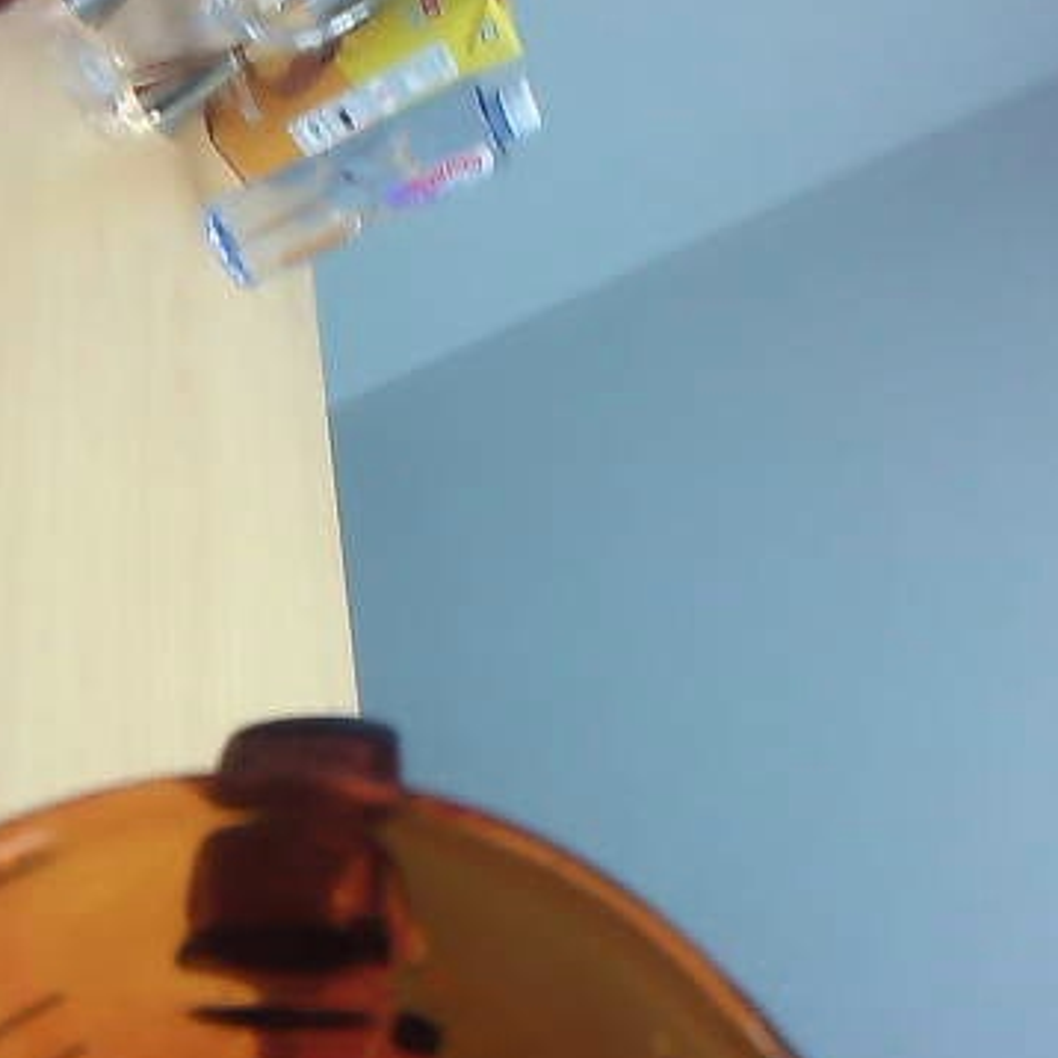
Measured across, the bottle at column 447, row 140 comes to 58 mm.
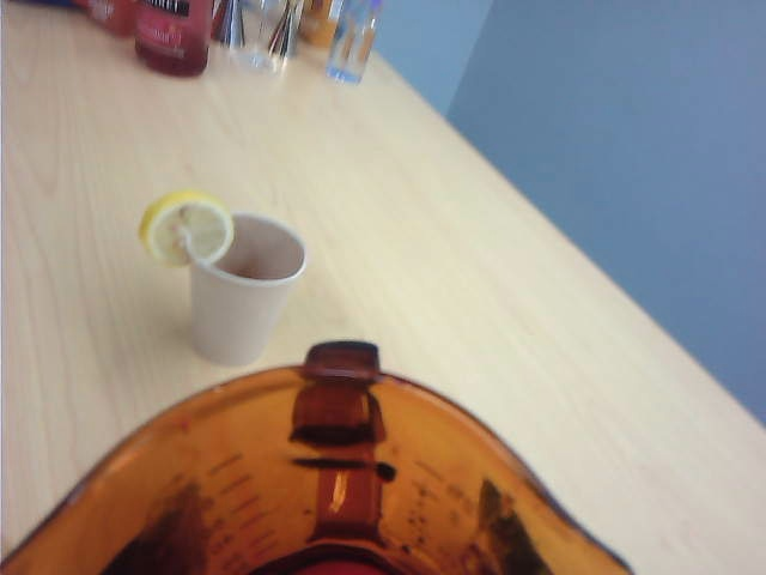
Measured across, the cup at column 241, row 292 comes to 62 mm.
